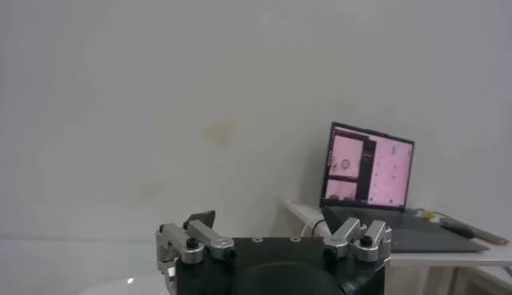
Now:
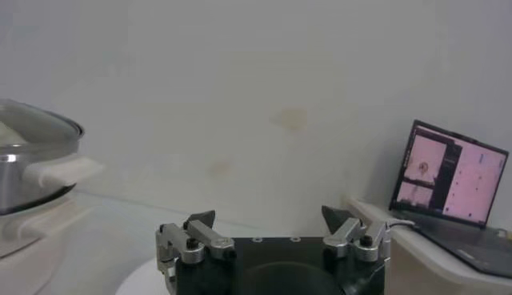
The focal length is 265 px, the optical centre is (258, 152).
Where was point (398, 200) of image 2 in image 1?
[327, 197]
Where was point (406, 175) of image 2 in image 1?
[330, 173]
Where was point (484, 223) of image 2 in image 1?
[403, 206]
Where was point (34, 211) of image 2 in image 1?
out of view
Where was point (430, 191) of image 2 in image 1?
[354, 184]
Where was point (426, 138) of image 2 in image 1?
[345, 137]
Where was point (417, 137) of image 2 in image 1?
[336, 137]
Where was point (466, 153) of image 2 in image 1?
[380, 147]
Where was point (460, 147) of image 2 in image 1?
[374, 142]
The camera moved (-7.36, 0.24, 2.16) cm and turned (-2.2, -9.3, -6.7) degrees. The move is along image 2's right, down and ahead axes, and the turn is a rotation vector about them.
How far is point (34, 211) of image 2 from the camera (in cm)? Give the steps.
In image 1: out of view, so can't triangulate
Depth ~ 29.1 cm
